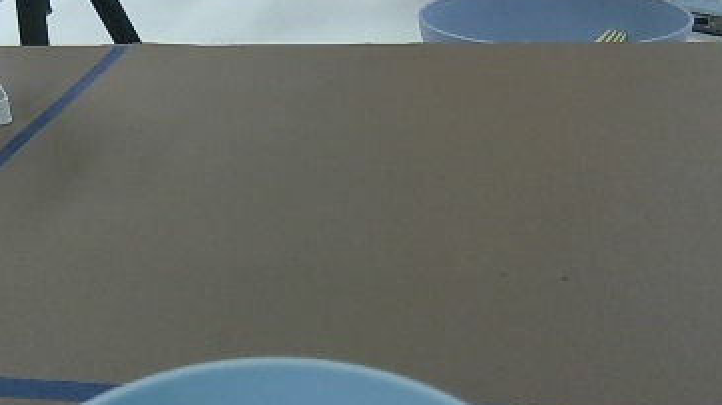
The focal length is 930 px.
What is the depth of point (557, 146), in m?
0.445
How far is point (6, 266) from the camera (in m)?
0.361
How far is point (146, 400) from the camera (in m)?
0.153
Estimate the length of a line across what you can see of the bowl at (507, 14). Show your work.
True size ≈ 19.8 cm
Edges: (419, 14), (691, 14)
Apparent size = 691 - 419 = 272 px
